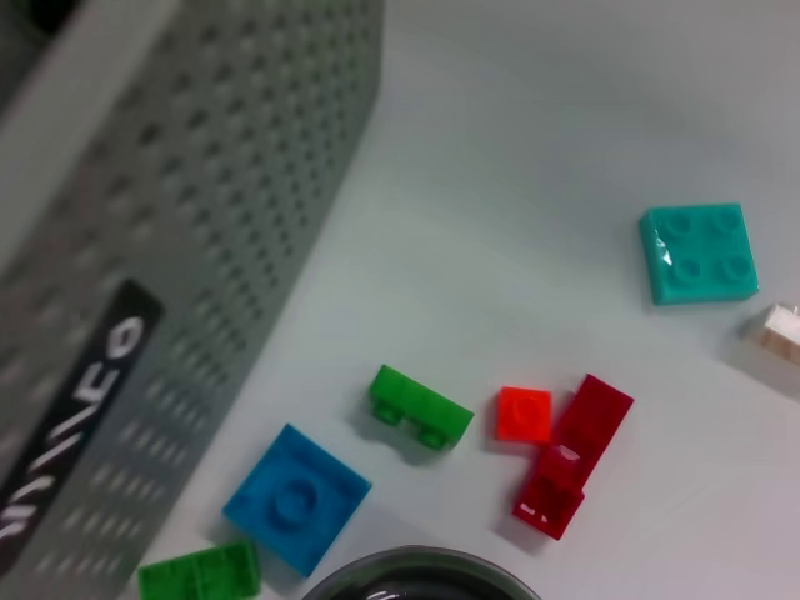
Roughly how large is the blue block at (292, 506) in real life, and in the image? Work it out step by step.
Real size: about 3.1 cm
Opposite edges: (264, 545), (330, 455)
Apparent size = sqrt((330 - 264)^2 + (545 - 455)^2) = 112 px
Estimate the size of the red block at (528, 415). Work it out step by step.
Real size: about 1.6 cm
Opposite edges: (497, 413), (550, 417)
Apparent size = sqrt((550 - 497)^2 + (417 - 413)^2) = 53 px
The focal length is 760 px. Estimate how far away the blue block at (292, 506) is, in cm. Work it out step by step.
Depth = focal length * real size / apparent size = 760 * 3.1 / 112 = 21.0 cm
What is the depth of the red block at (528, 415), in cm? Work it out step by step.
Depth = focal length * real size / apparent size = 760 * 1.6 / 53 = 22.9 cm
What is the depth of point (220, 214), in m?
0.161
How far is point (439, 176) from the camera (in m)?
0.270
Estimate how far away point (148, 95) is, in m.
0.116
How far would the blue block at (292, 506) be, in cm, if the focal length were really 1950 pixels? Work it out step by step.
Depth = focal length * real size / apparent size = 1950 * 3.1 / 112 = 54.0 cm
